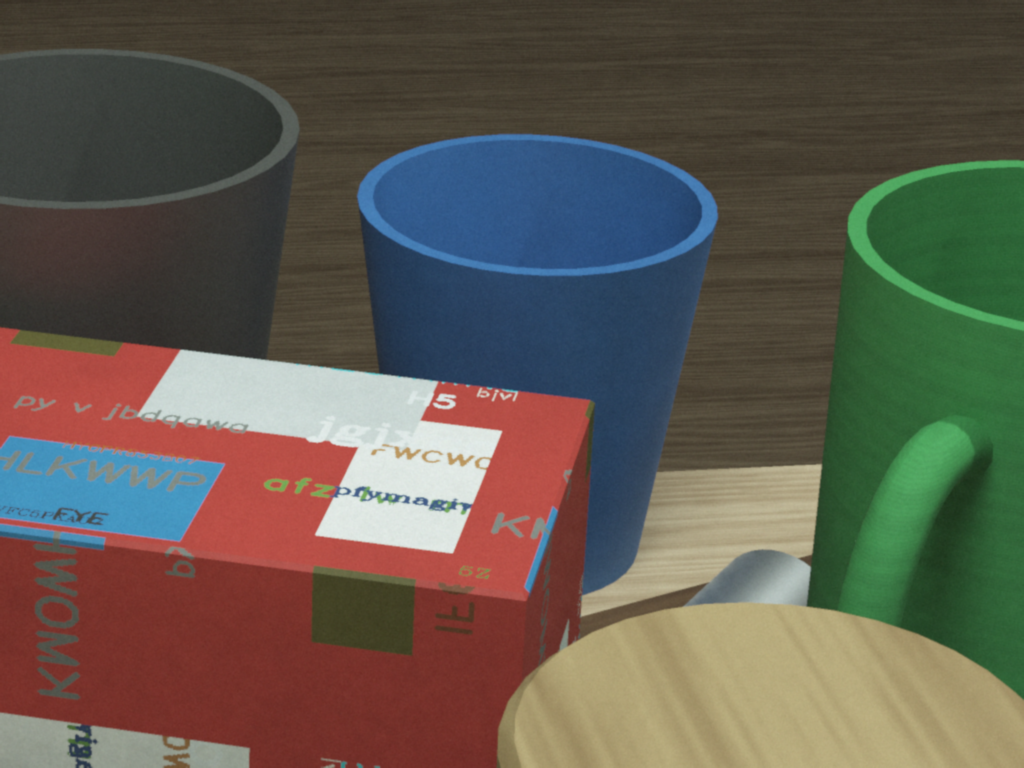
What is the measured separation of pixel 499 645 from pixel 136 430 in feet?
0.249

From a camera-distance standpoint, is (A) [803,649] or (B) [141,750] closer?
(A) [803,649]

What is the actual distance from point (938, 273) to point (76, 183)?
0.574 ft

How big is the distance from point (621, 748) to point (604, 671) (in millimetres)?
18

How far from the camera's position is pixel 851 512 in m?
0.471

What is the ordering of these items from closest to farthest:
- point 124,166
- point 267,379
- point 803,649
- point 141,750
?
point 803,649
point 141,750
point 267,379
point 124,166

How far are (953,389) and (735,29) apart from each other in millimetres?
2797

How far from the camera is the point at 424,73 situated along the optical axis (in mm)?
3037

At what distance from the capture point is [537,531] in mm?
442

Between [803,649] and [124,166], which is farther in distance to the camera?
[124,166]

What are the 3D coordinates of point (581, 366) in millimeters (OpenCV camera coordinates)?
(13, -3, 548)

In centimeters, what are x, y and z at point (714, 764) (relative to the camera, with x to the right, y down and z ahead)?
(2.5, 4.7, 35.4)

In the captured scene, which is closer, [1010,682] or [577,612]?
[1010,682]

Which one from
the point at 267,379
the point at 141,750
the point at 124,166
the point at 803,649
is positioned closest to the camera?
the point at 803,649

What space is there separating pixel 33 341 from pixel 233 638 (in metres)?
0.082

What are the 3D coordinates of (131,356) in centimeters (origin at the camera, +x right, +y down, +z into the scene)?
(-6.4, -0.5, 48.9)

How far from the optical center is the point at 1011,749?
14.19 inches

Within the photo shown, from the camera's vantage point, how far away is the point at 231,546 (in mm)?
433

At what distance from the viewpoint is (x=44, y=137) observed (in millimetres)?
564

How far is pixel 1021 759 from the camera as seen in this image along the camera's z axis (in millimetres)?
359

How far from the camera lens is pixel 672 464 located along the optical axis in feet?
7.471

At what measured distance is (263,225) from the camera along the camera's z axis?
0.519m

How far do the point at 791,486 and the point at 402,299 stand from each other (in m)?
0.118
